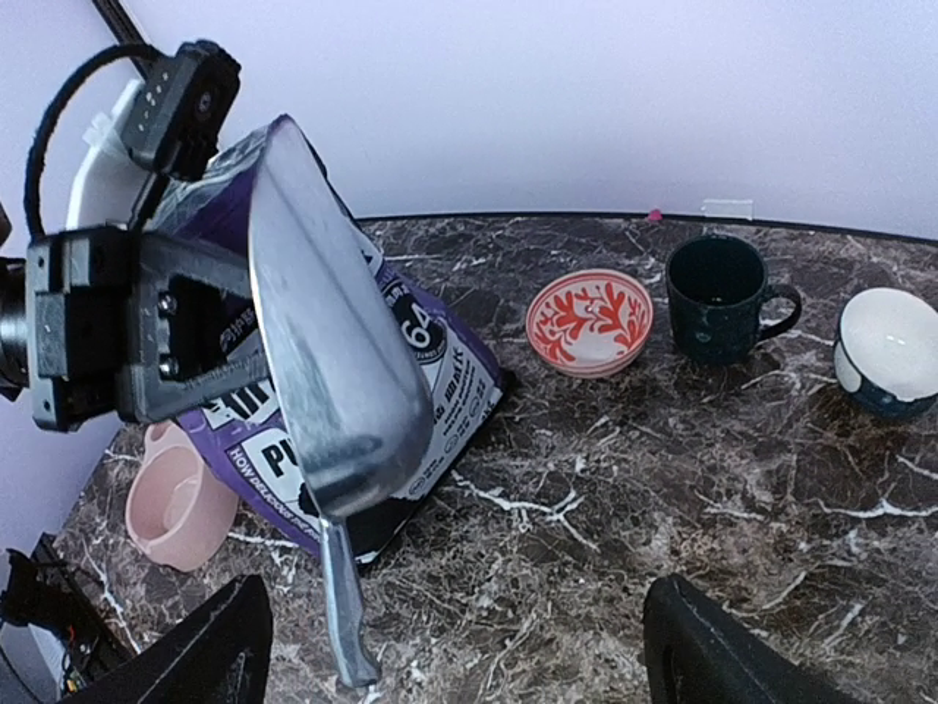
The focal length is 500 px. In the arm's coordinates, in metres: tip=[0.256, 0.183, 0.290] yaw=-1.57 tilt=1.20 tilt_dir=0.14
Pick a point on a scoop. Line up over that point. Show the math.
Scoop: pixel (353, 395)
Going straight down, the gripper lands at: (592, 682)
Offset right in the image ≈ -0.022 m
Offset up in the image ≈ 0.050 m
Image right, in the arm's axes = (cos(yaw), sin(yaw)) = (cos(-1.57), sin(-1.57)) = (0.001, -1.000)
Image up, in the arm's axes = (-sin(yaw), cos(yaw)) = (1.000, 0.001)
Move = offset right × image right + offset up × image up = -0.022 × (0.001, -1.000) + 0.050 × (1.000, 0.001) = (0.050, 0.022) m
Goal = tip + move = (0.256, 0.183) + (0.050, 0.022) = (0.306, 0.205) m
Distance to move = √(0.050² + 0.022²) = 0.055 m
Lined up to begin with (within 0.02 m)? 0.055 ≥ 0.02, so no
